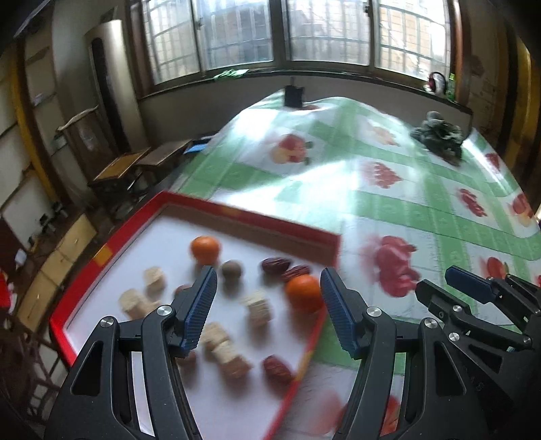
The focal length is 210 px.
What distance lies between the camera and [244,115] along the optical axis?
448 mm

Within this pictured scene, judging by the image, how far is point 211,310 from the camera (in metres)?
0.18

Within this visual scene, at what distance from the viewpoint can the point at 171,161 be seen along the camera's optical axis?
1210 mm

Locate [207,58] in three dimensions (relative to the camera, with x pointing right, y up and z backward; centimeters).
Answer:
(-49.8, 134.0, -127.1)

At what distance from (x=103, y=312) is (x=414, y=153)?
2.188 feet

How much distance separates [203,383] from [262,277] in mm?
120

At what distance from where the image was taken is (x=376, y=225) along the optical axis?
254 mm

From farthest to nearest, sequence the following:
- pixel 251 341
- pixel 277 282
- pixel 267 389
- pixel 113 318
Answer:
pixel 277 282 → pixel 251 341 → pixel 267 389 → pixel 113 318

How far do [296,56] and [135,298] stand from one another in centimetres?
160.8

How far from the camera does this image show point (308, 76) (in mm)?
1078

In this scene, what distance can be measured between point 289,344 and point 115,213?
1.86 m

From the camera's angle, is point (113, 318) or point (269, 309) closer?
point (113, 318)

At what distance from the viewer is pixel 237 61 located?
127.8 cm

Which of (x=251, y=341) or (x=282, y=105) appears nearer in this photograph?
(x=251, y=341)

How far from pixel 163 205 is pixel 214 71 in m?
1.56

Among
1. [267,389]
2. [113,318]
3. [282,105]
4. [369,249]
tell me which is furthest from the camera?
[282,105]

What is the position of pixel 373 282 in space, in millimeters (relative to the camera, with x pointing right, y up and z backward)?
(112, -65, -196)

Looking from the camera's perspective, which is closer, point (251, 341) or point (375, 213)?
point (251, 341)

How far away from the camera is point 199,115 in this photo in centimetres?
146.2

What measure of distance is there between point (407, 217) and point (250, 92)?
1.38 m

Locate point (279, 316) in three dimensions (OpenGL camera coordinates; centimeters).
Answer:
(1.0, -8.6, -17.5)

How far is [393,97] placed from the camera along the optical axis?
0.97m

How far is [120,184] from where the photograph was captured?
44.99 inches
